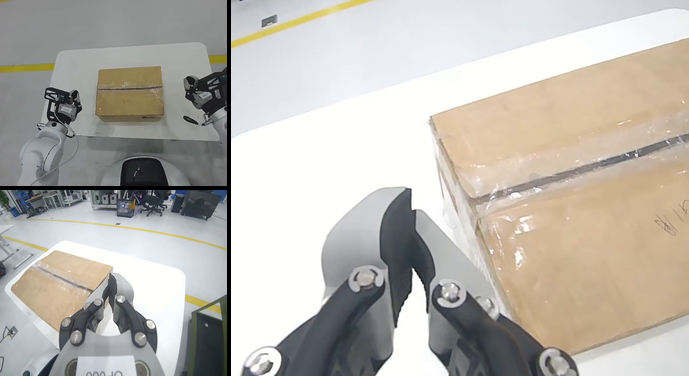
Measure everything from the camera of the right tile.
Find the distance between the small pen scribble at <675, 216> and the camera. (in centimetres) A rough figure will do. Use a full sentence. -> The small pen scribble at <675, 216> lies at roughly 24 centimetres from the camera.
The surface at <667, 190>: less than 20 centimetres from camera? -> No
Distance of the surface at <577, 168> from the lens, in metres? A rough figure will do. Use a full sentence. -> The surface at <577, 168> has a depth from the camera of 0.27 metres.
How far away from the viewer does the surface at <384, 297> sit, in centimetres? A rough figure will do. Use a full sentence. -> The surface at <384, 297> has a depth from the camera of 8 centimetres.
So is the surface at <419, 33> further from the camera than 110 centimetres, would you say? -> Yes
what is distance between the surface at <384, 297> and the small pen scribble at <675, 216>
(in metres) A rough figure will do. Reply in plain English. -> Straight-line distance, the surface at <384, 297> to the small pen scribble at <675, 216>: 0.24 metres.
